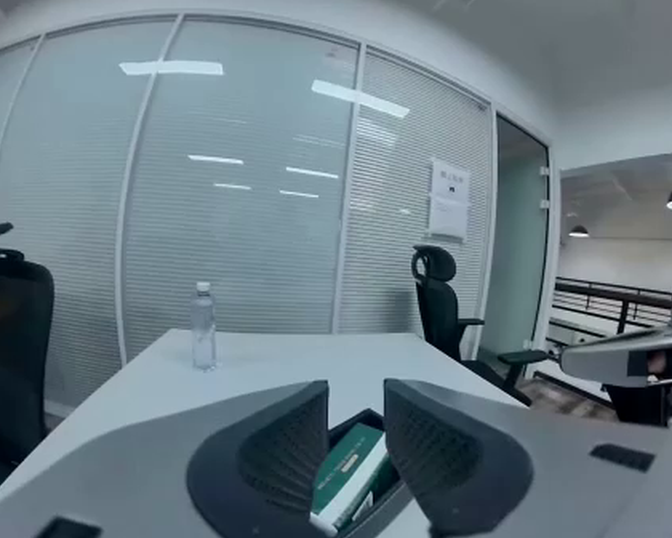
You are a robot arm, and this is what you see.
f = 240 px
In this photo, of pixel (436, 282) and pixel (527, 218), the more distant one is pixel (527, 218).
Pixel (381, 202) sits 1.28 m from the camera.
Seen from the camera, pixel (210, 138) lies at a depth of 1.02 m.
The real-world distance between pixel (381, 202) and pixel (556, 300) is approximately 2.18 m.
The distance of pixel (436, 282) from pixel (504, 396) is about 0.53 m.
Pixel (504, 396) lies at roughly 0.51 m from the camera.
The additional distance from the camera to pixel (556, 300), beyond pixel (487, 165), is 0.42 m.
